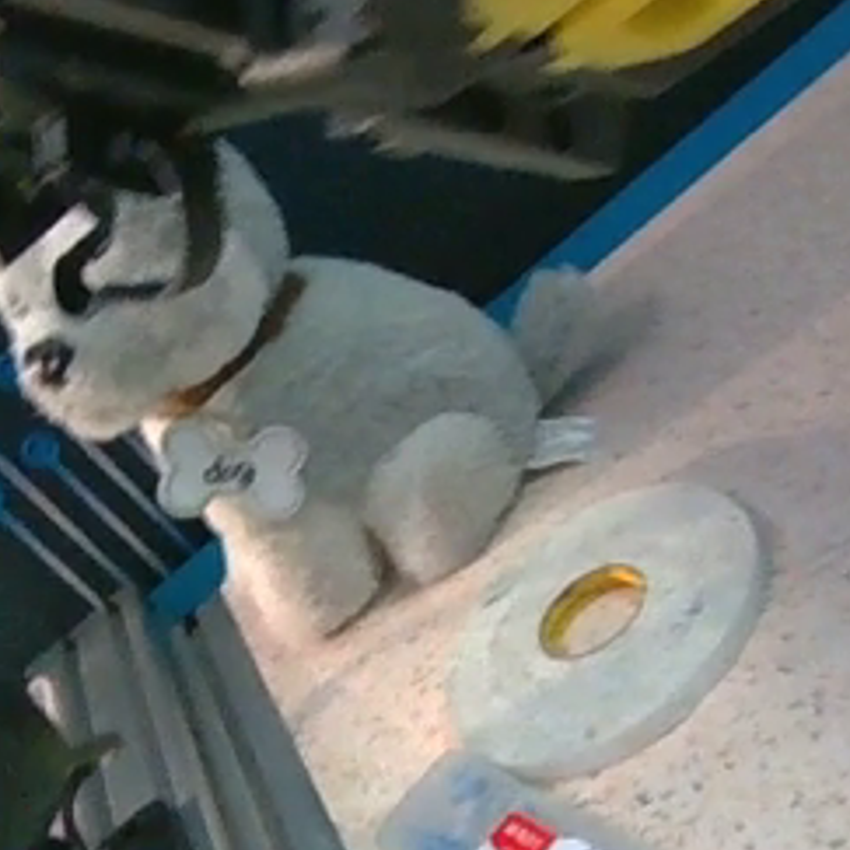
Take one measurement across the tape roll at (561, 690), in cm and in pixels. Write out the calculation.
True size ≈ 11.6 cm
Edges: (488, 753), (735, 506)
Size in the image = √((735 - 488)² + (753 - 506)²) = 349 px
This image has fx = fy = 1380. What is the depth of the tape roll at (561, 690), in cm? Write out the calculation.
Distance = focal length × true size / size in the image = 1380 × 11.6 / 349 = 45.9 cm
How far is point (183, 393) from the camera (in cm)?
50.2
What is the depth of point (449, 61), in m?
0.150
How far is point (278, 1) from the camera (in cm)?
15.0
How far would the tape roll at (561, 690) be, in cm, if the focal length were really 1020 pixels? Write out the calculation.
Distance = focal length × true size / size in the image = 1020 × 11.6 / 349 = 33.9 cm
